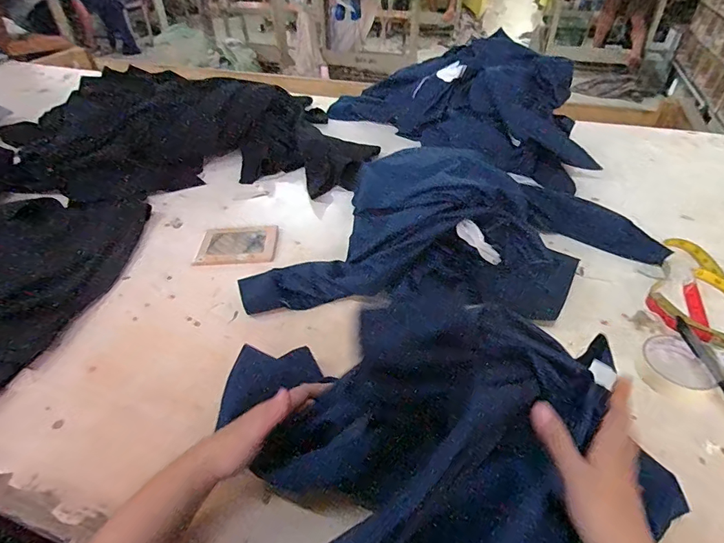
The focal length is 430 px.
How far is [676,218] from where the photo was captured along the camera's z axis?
769 millimetres

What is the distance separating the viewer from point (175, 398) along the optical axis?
51.5 centimetres

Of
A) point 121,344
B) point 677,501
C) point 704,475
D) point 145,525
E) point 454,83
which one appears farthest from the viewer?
point 454,83

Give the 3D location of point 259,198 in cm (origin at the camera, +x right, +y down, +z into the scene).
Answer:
(-20.8, -14.7, 86.7)

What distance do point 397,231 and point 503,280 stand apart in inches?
6.40

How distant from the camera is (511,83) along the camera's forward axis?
87.1cm

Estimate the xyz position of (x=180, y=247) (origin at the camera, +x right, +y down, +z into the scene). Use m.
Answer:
(-0.312, -0.041, 0.737)

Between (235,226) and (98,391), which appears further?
(235,226)

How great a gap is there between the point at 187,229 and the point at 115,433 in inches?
15.52

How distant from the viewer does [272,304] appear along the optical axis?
2.027 feet

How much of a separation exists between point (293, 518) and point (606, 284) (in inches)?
21.12

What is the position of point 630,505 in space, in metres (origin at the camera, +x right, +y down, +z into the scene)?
(0.194, 0.168, 0.308)

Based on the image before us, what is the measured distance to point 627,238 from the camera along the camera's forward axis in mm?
689

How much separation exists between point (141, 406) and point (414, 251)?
0.398 metres

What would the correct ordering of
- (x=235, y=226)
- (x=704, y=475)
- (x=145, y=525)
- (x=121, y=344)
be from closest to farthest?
1. (x=145, y=525)
2. (x=704, y=475)
3. (x=121, y=344)
4. (x=235, y=226)

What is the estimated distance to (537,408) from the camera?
0.328 metres

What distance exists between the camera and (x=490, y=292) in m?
0.556

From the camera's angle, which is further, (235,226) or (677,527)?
(235,226)

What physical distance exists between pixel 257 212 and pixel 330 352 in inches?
14.62

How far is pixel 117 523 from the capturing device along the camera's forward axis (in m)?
0.344

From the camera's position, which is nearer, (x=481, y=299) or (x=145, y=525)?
(x=145, y=525)

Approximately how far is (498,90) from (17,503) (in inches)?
38.87

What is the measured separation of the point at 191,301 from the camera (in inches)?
25.27
